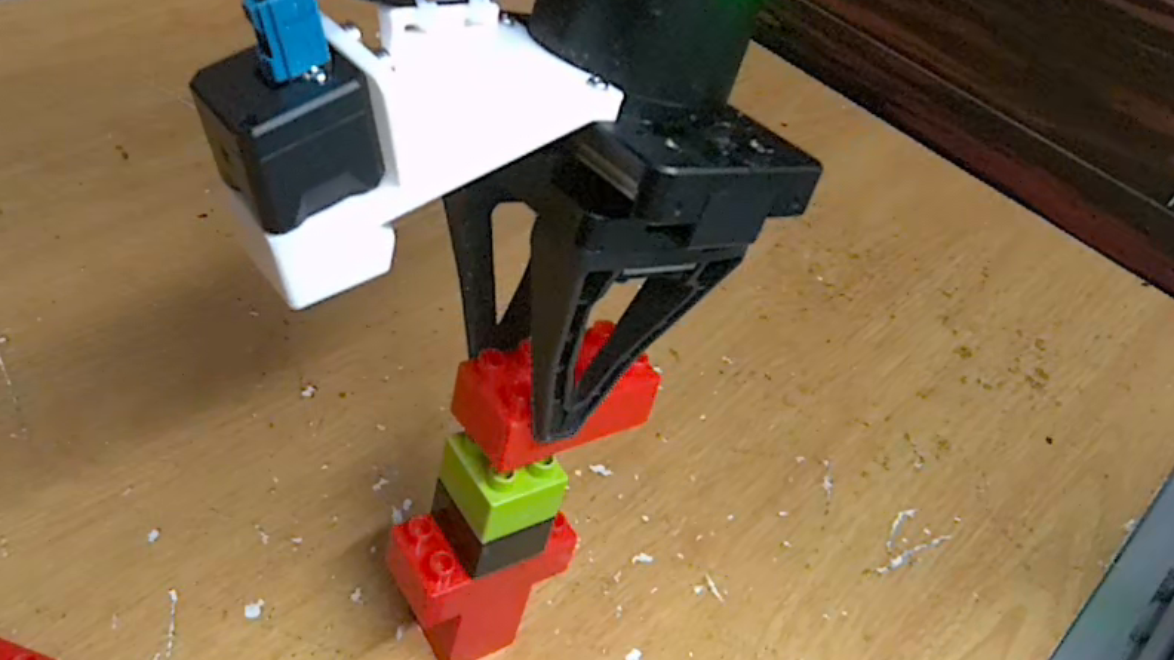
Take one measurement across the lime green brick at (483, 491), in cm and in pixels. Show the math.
True span ≈ 4.1 cm
Edge pixels: (440, 478), (555, 515)
Span in pixels = √((555 − 440)² + (515 − 478)²) = 121 px
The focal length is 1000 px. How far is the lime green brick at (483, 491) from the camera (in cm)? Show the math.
Distance = focal length × true span ÷ span in pixels = 1000 × 4.1 ÷ 121 = 33.9 cm
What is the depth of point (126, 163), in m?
0.554
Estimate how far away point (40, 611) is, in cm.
36.8
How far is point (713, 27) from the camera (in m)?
0.239
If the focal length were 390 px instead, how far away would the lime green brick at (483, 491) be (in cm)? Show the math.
Distance = focal length × true span ÷ span in pixels = 390 × 4.1 ÷ 121 = 13.2 cm
